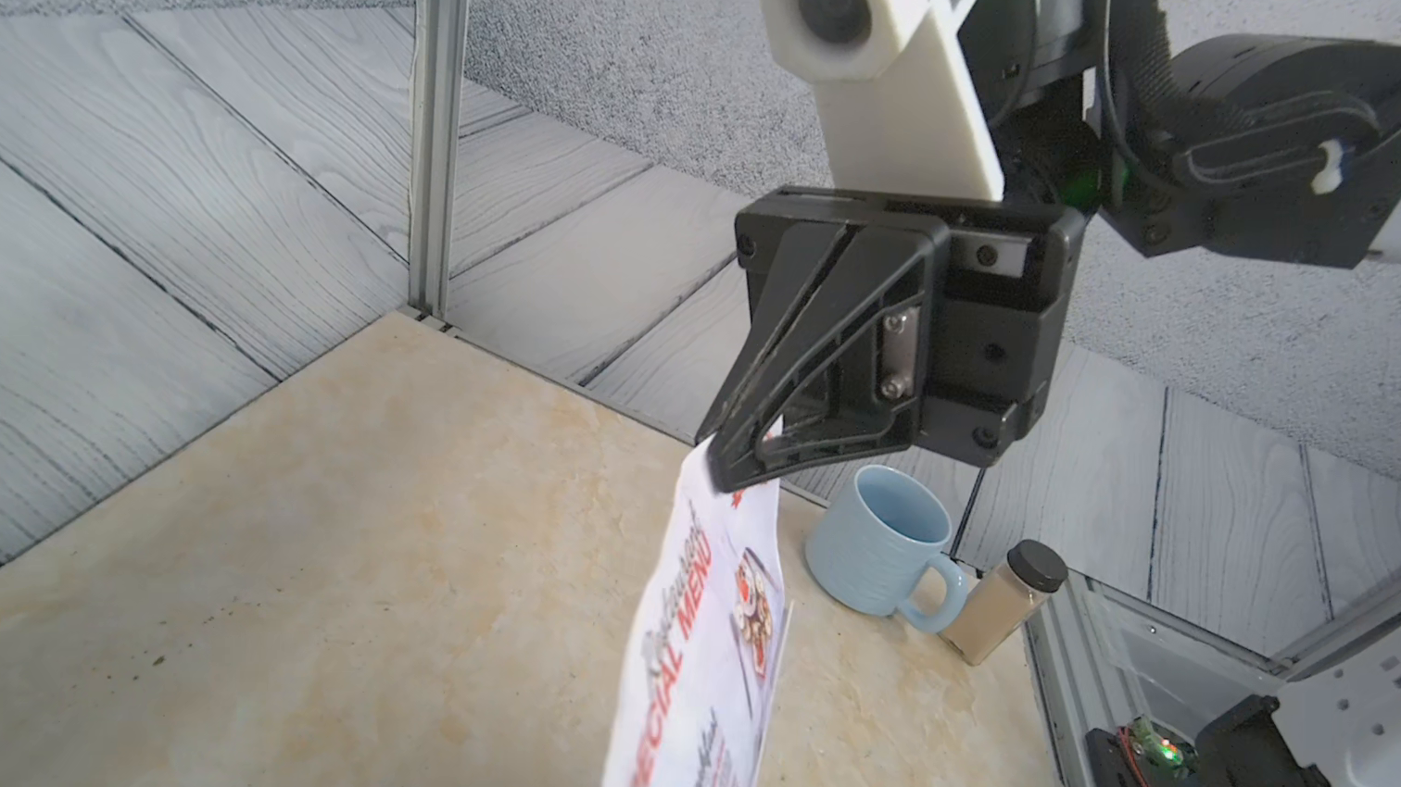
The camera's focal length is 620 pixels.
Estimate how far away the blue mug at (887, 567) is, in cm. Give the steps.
Actual span: about 11.7 cm
Edge pixels: (858, 610), (937, 498)
Span in pixels = sqrt((937 - 858)^2 + (610 - 498)^2) = 137 px
Depth = focal length * actual span / span in pixels = 620 * 11.7 / 137 = 52.9 cm
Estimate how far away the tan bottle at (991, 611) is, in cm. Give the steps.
Actual span: about 10.5 cm
Edge pixels: (956, 647), (1052, 551)
Span in pixels = sqrt((1052 - 956)^2 + (647 - 551)^2) = 136 px
Depth = focal length * actual span / span in pixels = 620 * 10.5 / 136 = 47.9 cm
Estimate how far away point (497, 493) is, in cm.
51.1
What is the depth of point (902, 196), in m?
0.179
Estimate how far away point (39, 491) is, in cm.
37.5
